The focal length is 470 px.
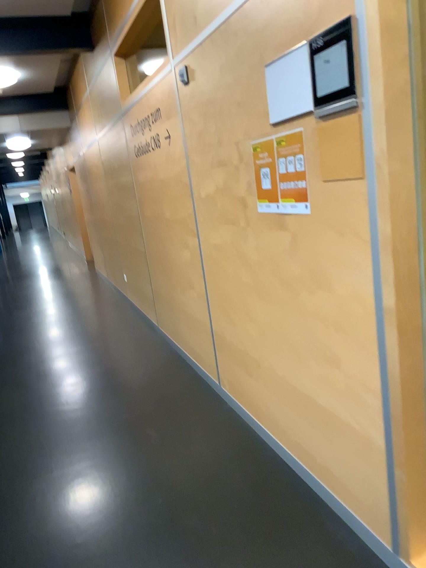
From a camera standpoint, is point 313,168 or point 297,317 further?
point 297,317

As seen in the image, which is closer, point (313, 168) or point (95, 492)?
point (313, 168)

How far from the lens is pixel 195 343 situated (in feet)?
11.3

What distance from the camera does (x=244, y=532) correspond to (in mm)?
1905

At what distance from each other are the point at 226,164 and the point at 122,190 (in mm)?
2764

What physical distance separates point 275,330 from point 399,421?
0.79 m

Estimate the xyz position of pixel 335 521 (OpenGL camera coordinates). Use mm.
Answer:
(495, -979, -1893)

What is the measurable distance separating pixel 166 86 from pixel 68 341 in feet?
9.24

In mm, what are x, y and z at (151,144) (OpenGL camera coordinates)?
(-446, 975, -3438)

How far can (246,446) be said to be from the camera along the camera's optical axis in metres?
2.52

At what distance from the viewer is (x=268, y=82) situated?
5.74ft

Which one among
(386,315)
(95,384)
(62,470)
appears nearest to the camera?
(386,315)

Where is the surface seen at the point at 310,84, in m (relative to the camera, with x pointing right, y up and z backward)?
(0.31, 0.62, -1.50)

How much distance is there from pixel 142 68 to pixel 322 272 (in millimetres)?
2768

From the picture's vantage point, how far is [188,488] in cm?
223

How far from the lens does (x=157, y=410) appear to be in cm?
306

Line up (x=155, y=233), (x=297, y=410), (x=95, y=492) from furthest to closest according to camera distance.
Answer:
(x=155, y=233)
(x=95, y=492)
(x=297, y=410)

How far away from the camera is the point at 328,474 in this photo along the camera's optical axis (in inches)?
77.2

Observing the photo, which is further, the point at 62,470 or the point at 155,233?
the point at 155,233

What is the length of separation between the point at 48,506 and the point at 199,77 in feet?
7.30

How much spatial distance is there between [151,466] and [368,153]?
1902 mm

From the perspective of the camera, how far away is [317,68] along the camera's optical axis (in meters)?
1.45

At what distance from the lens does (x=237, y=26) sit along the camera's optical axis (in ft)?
6.26
